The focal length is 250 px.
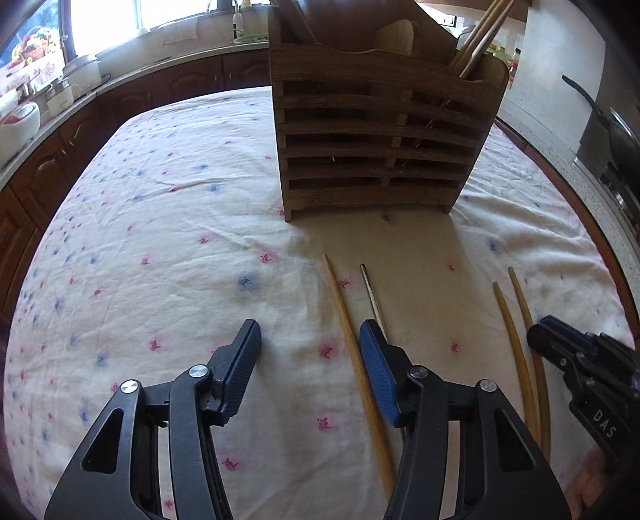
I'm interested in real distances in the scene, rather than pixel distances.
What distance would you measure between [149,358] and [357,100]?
0.176 metres

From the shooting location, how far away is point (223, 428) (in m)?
0.092

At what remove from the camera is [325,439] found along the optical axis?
0.092m

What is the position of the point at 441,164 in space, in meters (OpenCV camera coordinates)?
(0.093, -0.069, 0.146)

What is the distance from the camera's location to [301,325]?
126 millimetres

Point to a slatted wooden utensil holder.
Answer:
(376, 132)

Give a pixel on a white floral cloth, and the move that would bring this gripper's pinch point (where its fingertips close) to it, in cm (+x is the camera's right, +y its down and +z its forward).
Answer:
[159, 223], offset (-11.4, -6.5, 3.5)

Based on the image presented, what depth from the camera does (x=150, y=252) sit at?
0.490 ft

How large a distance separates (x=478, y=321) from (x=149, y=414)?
0.177 meters

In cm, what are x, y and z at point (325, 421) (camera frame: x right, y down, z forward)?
(0.8, 7.4, 9.8)

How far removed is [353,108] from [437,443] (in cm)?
14.3

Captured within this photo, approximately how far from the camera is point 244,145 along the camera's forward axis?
9.12 inches

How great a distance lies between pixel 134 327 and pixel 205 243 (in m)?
0.073

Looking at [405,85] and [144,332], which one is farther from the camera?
[144,332]

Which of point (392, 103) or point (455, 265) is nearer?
point (392, 103)

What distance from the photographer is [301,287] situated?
0.455 ft

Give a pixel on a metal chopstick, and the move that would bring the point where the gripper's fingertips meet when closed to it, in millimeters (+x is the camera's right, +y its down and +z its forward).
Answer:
(371,296), offset (36, -16, 6)

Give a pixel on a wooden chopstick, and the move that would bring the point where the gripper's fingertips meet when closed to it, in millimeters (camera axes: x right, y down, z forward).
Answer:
(352, 352), offset (23, 11, -13)

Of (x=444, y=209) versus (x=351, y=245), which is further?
(x=444, y=209)

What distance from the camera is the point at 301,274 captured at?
14.4cm

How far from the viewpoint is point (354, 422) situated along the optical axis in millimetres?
97
